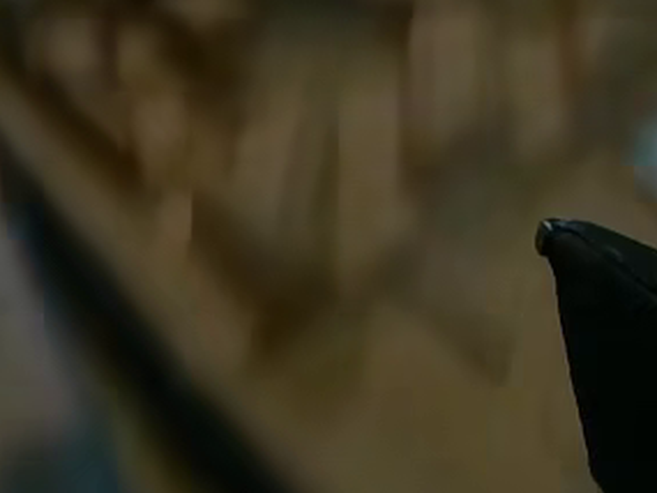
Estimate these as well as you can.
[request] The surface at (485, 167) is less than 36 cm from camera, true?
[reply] Yes.
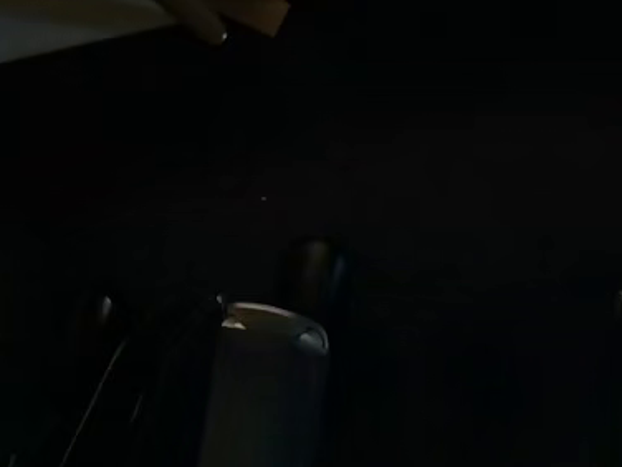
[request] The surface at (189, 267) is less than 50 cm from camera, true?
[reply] No.
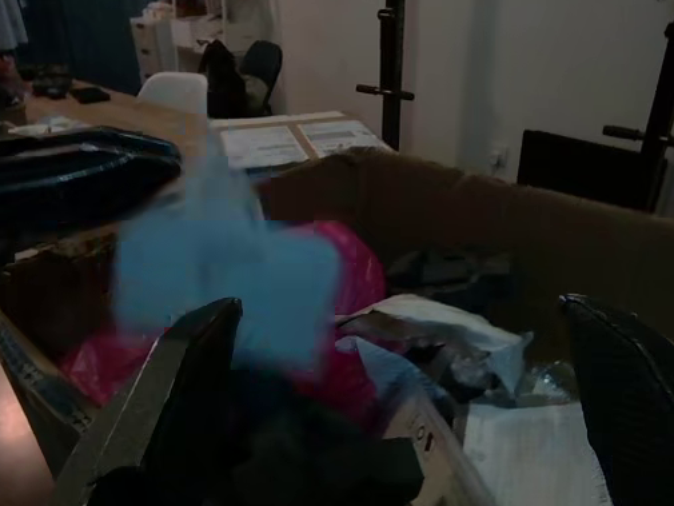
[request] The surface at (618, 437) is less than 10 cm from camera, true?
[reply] Yes.
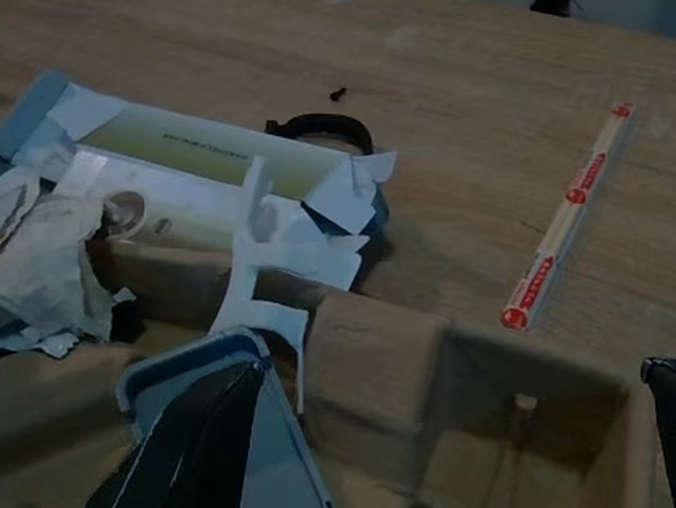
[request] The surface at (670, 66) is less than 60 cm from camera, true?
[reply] Yes.
